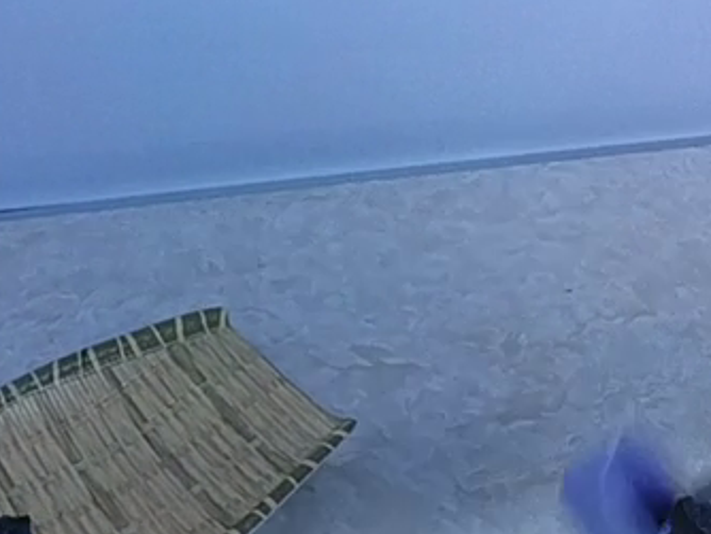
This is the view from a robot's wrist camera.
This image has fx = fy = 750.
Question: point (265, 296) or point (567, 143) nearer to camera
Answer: point (265, 296)

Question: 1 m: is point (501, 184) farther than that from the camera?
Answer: no

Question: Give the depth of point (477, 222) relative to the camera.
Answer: 0.628 m

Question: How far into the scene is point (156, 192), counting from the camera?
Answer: 0.653 m

